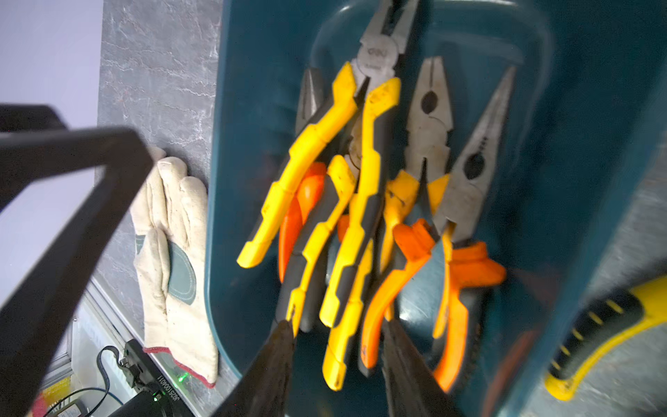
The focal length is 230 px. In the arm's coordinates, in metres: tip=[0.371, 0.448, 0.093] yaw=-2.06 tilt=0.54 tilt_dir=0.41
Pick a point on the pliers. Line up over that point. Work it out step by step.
Pliers: at (473, 272)
Spot straight below the gripper: (363, 295)
Gap right in the image ~ 0.050 m
Gap up in the image ~ 0.019 m
Image right, in the arm's axes = (cos(yaw), sin(yaw)) = (cos(-2.06), sin(-2.06)) = (-0.470, -0.883)
Image up, in the arm's axes = (-sin(yaw), cos(yaw)) = (0.883, -0.470)
Move = gap right * image right + gap up * image up = 0.050 * (-0.470, -0.883) + 0.019 * (0.883, -0.470) = (-0.007, -0.053) m
New position = tip + move = (0.371, 0.448) + (-0.007, -0.053) = (0.364, 0.395) m
Length of the move = sqrt((-0.007)**2 + (-0.053)**2) = 0.053 m
Lined up before the move (within 0.02 m)? 0.053 >= 0.02, so no
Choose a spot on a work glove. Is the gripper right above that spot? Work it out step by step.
Work glove: at (167, 209)
Spot straight below the gripper: (363, 295)
Gap right in the image ~ -0.233 m
Gap up in the image ~ 0.022 m
Image right, in the arm's axes = (cos(yaw), sin(yaw)) = (cos(-2.06), sin(-2.06)) = (-0.470, -0.883)
Image up, in the arm's axes = (-sin(yaw), cos(yaw)) = (0.883, -0.470)
Move = gap right * image right + gap up * image up = -0.233 * (-0.470, -0.883) + 0.022 * (0.883, -0.470) = (0.129, 0.195) m
New position = tip + move = (0.371, 0.448) + (0.129, 0.195) = (0.500, 0.643) m
Length of the move = sqrt(0.129**2 + 0.195**2) = 0.234 m
Lined up (within 0.02 m)? 0.234 >= 0.02, so no
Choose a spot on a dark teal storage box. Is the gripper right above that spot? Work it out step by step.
Dark teal storage box: at (272, 32)
Spot straight below the gripper: (363, 295)
Gap right in the image ~ -0.054 m
Gap up in the image ~ 0.131 m
Image right, in the arm's axes = (cos(yaw), sin(yaw)) = (cos(-2.06), sin(-2.06)) = (-0.470, -0.883)
Image up, in the arm's axes = (-sin(yaw), cos(yaw)) = (0.883, -0.470)
Move = gap right * image right + gap up * image up = -0.054 * (-0.470, -0.883) + 0.131 * (0.883, -0.470) = (0.141, -0.014) m
New position = tip + move = (0.371, 0.448) + (0.141, -0.014) = (0.512, 0.434) m
Length of the move = sqrt(0.141**2 + (-0.014)**2) = 0.142 m
Lined up (within 0.02 m)? 0.142 >= 0.02, so no
